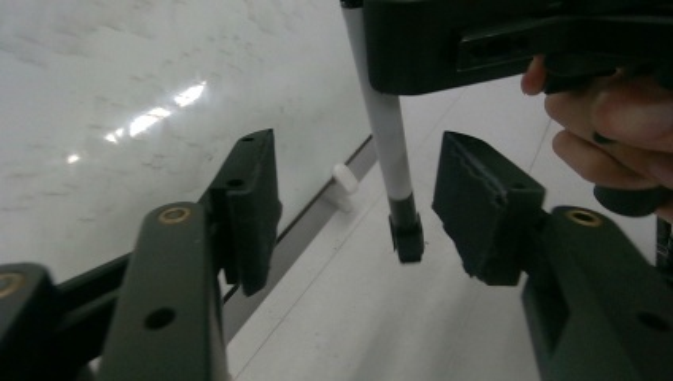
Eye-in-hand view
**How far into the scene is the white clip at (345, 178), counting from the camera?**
Close to 9.2 in.

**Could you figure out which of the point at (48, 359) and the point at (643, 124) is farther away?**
The point at (643, 124) lies farther out.

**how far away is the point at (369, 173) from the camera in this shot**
Close to 11.2 in.

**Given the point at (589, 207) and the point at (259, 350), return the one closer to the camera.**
The point at (259, 350) is closest.

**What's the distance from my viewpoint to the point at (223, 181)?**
The camera is 3.4 in from the point at (223, 181).

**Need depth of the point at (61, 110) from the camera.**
Roughly 5.6 in.

